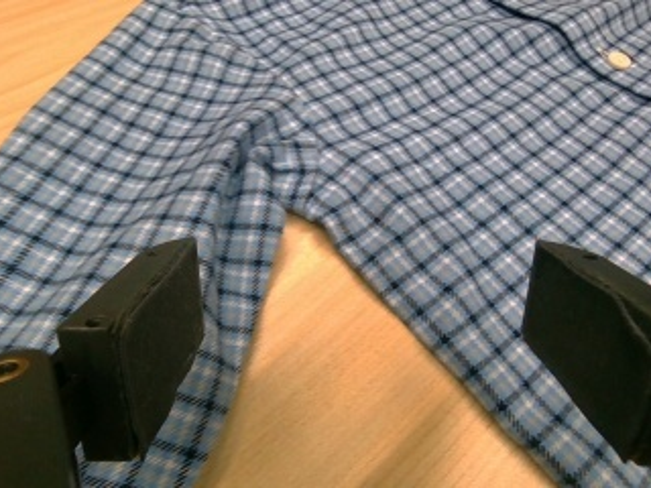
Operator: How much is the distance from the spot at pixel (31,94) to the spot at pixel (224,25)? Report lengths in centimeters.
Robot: 8.7 centimeters
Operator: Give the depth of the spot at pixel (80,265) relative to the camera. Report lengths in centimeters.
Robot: 12.7 centimeters
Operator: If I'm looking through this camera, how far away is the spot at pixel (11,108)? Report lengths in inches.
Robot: 6.8 inches
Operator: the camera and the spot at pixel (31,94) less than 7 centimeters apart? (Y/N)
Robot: N
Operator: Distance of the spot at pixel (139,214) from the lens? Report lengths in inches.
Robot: 5.2 inches
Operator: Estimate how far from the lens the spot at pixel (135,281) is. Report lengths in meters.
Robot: 0.074 meters
